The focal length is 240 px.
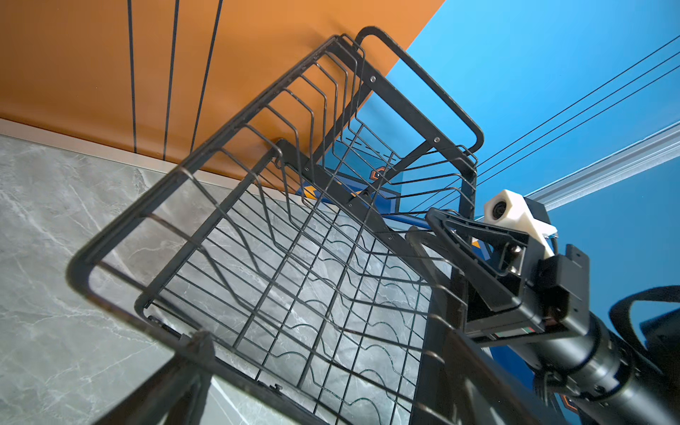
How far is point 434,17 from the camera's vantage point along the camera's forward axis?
0.900 feet

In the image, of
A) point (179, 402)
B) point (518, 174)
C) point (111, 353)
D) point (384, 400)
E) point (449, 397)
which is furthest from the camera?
point (518, 174)

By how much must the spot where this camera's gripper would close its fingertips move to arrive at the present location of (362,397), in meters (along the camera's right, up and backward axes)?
(0.051, -0.231, -0.284)

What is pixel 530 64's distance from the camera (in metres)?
0.334

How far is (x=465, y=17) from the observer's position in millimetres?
277

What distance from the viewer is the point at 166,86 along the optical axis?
11.78 inches

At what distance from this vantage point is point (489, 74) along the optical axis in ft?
1.119

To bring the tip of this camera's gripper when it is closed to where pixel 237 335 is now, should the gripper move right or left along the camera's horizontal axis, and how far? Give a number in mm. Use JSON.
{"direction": "left", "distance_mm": 125}

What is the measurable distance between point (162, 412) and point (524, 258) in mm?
221

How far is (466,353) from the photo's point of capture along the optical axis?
8.3cm

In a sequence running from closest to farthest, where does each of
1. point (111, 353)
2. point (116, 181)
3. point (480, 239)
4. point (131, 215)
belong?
point (131, 215) → point (480, 239) → point (111, 353) → point (116, 181)

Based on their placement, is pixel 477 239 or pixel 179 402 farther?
pixel 477 239

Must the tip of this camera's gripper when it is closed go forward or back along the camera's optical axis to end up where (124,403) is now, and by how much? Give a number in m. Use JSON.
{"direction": "back", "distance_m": 0.034}

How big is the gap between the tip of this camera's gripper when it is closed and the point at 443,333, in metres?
0.140

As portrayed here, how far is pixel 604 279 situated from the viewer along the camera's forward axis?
53.0 centimetres

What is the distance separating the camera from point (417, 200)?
0.606 metres

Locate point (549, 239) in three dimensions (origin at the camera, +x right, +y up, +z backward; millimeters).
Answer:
(207, -28, -225)

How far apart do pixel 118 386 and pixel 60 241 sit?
164 mm

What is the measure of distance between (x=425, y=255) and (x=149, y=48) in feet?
1.156

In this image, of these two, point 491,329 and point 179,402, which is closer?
point 179,402

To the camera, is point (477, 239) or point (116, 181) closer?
point (477, 239)

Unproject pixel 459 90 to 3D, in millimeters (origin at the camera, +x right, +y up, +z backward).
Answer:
(192, 165, -356)

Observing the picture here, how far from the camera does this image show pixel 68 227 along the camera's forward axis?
0.913 feet

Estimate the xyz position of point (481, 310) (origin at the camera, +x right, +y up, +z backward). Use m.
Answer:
(0.114, -0.072, -0.181)

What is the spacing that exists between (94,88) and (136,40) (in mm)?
95

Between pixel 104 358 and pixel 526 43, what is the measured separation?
60.6 cm

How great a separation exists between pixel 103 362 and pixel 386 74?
450mm
